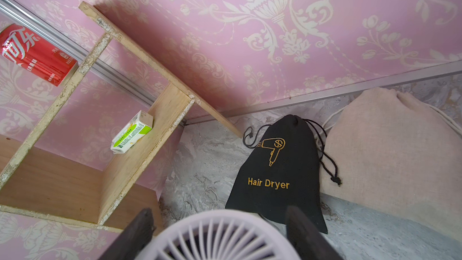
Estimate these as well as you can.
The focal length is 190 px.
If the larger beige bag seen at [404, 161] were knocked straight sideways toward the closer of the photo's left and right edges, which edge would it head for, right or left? Right
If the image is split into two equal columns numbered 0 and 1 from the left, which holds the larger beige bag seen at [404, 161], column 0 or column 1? Column 1
